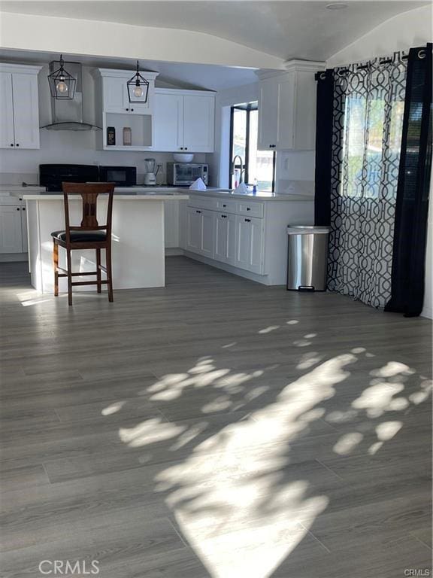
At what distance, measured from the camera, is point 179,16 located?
5551 mm

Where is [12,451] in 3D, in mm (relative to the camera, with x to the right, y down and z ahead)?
(-889, 705, 2721)

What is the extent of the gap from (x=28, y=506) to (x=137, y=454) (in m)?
0.55

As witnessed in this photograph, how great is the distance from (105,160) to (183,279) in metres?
2.87

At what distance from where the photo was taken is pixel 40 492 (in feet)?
7.80

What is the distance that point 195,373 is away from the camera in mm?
3740

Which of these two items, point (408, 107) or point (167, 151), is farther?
point (167, 151)

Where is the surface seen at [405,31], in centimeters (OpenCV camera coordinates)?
(163, -221, 537)

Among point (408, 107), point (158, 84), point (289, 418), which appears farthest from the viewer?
point (158, 84)

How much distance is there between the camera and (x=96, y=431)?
2926mm

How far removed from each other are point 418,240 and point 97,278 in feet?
9.53

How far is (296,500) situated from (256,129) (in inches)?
269

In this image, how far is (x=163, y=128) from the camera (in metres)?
8.86

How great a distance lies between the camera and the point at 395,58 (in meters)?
5.29

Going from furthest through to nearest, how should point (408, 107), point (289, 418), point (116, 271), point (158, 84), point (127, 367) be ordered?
1. point (158, 84)
2. point (116, 271)
3. point (408, 107)
4. point (127, 367)
5. point (289, 418)

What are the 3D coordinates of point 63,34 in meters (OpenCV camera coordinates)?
(-1.37, -2.29, 5.61)

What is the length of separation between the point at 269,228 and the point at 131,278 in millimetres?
1508

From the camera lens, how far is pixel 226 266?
7.45 meters

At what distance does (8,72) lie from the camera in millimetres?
7852

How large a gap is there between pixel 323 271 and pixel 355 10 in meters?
2.38

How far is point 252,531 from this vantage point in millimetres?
2146

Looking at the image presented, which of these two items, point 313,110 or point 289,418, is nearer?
point 289,418

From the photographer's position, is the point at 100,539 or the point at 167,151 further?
the point at 167,151
